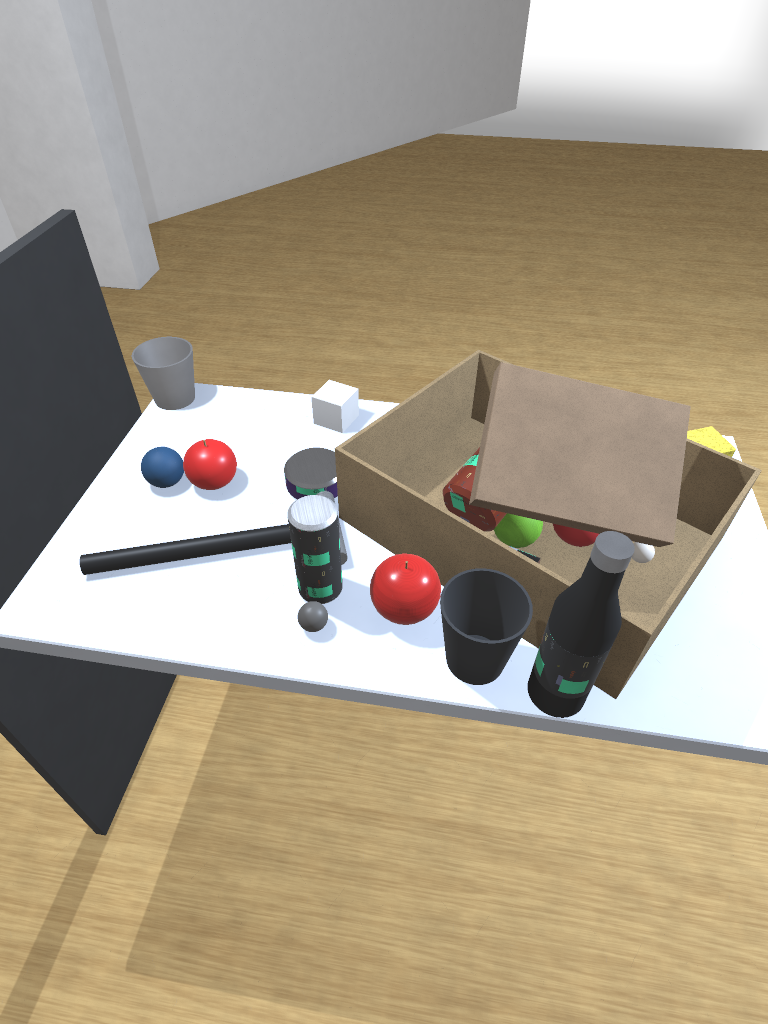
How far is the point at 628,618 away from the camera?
579 millimetres

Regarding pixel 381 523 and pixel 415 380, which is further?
pixel 415 380

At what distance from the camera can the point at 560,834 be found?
120.1 cm

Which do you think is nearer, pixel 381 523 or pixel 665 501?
pixel 665 501

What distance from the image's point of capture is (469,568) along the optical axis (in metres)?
0.699

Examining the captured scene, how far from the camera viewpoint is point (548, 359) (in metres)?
2.396

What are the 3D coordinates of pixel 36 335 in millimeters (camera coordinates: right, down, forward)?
(-468, -238, 842)

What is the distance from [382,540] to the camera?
2.599ft

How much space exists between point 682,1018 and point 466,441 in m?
0.991

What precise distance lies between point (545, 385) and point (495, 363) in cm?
22.2

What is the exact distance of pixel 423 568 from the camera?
0.684 m

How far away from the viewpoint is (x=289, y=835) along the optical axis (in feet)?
3.926

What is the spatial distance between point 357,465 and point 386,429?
0.314 feet

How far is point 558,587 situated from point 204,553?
0.424 meters

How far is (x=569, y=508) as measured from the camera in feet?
2.183

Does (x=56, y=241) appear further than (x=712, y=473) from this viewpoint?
Yes

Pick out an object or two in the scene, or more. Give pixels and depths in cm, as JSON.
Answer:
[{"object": "cube", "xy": [335, 406], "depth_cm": 93.2}, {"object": "cup", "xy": [169, 379], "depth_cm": 95.4}]

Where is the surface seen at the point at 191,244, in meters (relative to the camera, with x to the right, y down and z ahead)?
(-0.964, -1.340, 3.132)
